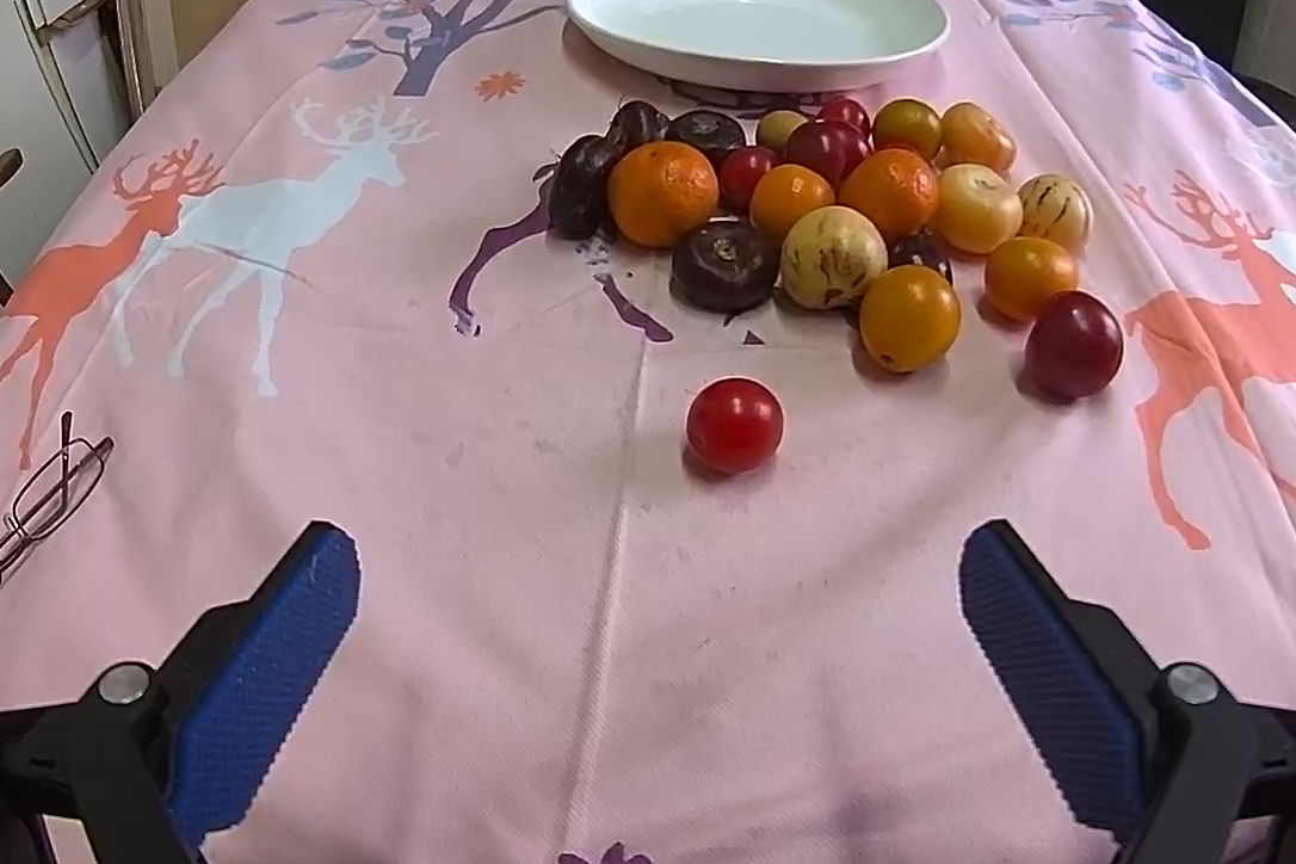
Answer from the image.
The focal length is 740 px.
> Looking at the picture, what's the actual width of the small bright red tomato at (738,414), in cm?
It's about 3.0 cm across.
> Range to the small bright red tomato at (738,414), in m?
0.224 m, roughly.
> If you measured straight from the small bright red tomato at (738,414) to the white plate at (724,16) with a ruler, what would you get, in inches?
About 14.4 in, straight-line.
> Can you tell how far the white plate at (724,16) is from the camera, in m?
0.490 m or so.
